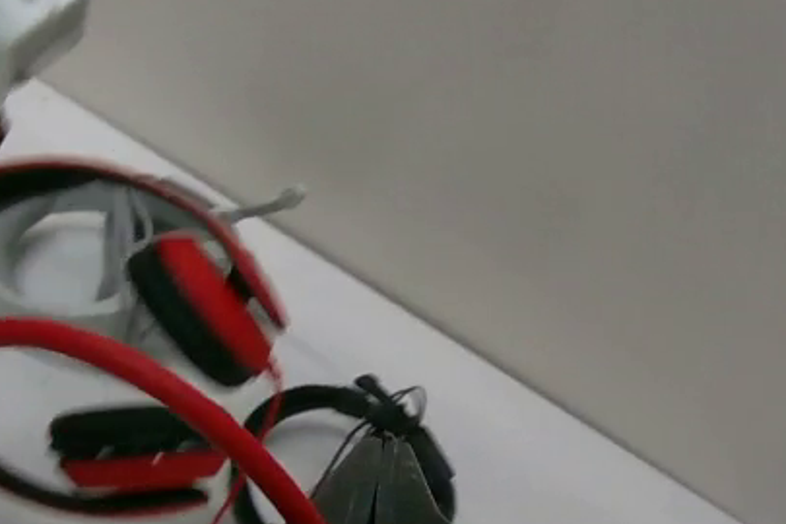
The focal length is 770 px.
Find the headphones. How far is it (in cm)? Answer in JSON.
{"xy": [129, 458], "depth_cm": 36.3}
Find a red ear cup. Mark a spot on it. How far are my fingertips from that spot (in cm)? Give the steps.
Where the fingertips would meet: pixel (380, 459), depth ≈ 14.9 cm
Red ear cup: pixel (196, 303), depth ≈ 35.1 cm
Ahead = object depth - fingertip depth = 35.1 - 14.9 = 20.2 cm
Right of the fingertips ≈ -9.3 cm
Down from the fingertips ≈ -4.6 cm
Distance = √(ahead² + right² + down²) = √(20.2² + (-9.3)² + (-4.6)²) = 22.7 cm
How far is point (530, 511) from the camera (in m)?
0.706
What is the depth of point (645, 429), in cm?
80.6
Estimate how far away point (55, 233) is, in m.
0.672
